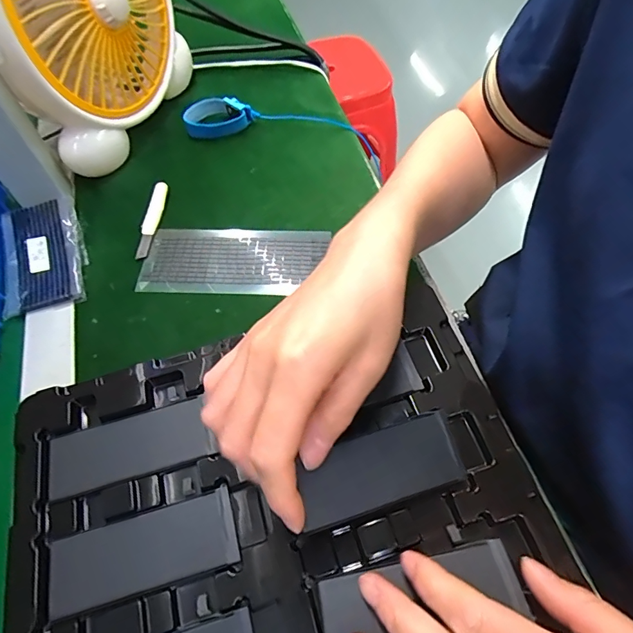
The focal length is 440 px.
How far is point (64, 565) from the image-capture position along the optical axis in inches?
8.88

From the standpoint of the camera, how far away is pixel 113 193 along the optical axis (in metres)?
0.448

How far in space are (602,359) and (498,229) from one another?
36.3 centimetres

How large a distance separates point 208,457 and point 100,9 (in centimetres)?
38.3

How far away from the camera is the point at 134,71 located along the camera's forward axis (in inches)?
18.05

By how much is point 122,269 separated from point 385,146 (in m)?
0.921

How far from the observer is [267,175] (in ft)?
1.458

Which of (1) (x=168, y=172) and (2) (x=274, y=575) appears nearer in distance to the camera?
(2) (x=274, y=575)

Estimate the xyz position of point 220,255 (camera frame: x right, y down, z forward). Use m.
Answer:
(-0.087, -0.055, 0.393)

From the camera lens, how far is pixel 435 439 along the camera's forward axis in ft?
0.799

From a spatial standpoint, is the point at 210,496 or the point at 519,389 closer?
the point at 210,496

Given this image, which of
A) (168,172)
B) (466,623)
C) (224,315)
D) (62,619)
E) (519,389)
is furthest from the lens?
(168,172)

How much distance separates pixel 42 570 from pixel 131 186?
354 mm

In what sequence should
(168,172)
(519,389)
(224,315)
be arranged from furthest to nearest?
(168,172) → (224,315) → (519,389)

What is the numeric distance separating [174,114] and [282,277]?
27.3 cm

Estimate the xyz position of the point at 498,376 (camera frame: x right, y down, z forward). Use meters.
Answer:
(0.122, 0.040, 0.290)

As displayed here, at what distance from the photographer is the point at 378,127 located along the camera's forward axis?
3.592 ft

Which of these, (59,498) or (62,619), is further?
(59,498)

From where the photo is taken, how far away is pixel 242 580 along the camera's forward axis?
0.219 metres

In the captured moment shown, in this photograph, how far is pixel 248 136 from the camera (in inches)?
19.11

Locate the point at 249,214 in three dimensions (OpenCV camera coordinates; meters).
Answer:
(-0.064, -0.098, 0.416)

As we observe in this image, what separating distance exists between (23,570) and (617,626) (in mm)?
273

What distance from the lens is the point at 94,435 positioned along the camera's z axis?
0.261 m
